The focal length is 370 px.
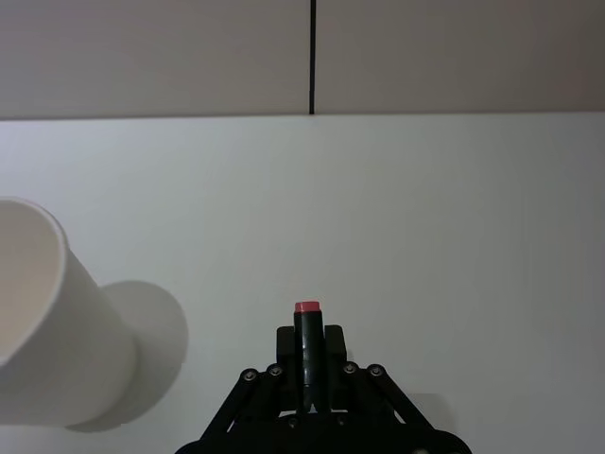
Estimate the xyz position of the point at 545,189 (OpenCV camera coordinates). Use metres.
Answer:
(0.204, -0.032, 0.306)

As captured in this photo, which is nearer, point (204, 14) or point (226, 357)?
point (226, 357)

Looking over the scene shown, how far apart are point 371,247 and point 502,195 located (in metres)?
0.122

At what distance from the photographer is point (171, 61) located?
31.2cm

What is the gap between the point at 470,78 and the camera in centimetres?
32.5

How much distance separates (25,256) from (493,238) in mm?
301

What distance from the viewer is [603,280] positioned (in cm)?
26.3

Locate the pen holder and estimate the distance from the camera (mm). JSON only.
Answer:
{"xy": [47, 322], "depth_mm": 134}

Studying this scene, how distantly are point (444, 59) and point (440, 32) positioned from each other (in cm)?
2.5

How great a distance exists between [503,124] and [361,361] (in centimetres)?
26.2

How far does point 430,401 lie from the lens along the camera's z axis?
0.221 m

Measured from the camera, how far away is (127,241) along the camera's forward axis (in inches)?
11.23

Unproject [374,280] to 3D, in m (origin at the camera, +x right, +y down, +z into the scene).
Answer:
(0.053, 0.038, 0.264)

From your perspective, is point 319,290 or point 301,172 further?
point 301,172

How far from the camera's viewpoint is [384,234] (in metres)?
0.286

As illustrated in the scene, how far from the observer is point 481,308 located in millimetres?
252

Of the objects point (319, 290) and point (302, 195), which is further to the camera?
point (302, 195)

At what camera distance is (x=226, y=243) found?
11.12 inches
